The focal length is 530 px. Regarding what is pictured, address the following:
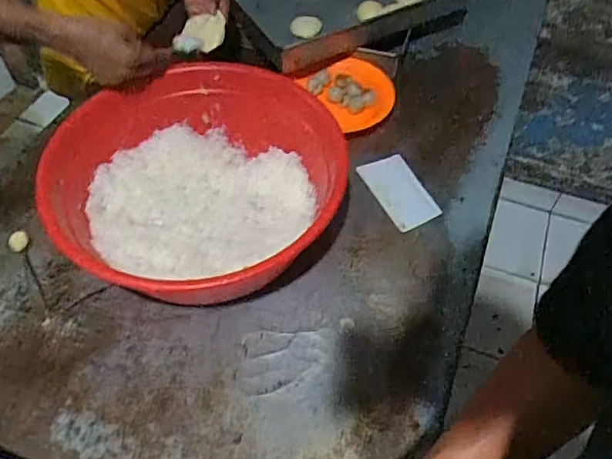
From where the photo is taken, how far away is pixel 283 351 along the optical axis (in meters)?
0.740

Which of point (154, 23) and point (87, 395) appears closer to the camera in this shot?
point (87, 395)

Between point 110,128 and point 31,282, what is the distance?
33.5cm

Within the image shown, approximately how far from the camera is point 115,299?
777 mm

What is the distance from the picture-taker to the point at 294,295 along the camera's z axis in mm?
781

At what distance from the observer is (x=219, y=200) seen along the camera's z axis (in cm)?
86.7

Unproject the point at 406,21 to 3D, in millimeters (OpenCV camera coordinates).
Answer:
(200, -415, 1061)

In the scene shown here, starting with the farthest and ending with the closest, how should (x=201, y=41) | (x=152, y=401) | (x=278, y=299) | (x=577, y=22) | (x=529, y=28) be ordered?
(x=577, y=22), (x=529, y=28), (x=201, y=41), (x=278, y=299), (x=152, y=401)

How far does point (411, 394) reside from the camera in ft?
2.340

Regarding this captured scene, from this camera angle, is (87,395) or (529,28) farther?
(529,28)

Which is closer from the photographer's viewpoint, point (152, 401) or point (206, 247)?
point (152, 401)

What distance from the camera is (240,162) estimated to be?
0.925 metres

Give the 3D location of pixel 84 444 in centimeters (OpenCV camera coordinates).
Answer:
(-27.5, 26.8, 66.2)

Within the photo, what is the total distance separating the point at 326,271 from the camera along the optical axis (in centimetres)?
80.4

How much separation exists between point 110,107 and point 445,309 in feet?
2.183

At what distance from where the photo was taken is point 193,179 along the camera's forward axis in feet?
2.962

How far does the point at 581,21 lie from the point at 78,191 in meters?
1.198

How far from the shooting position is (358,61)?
102.5cm

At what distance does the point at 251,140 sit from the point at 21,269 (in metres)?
0.415

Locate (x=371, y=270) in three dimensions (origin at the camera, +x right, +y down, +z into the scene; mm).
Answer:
(100, 63, 820)

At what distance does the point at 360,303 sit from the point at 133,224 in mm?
365

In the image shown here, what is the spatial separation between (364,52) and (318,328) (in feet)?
1.848

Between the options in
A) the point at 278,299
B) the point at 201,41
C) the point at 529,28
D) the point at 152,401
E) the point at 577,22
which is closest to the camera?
the point at 152,401
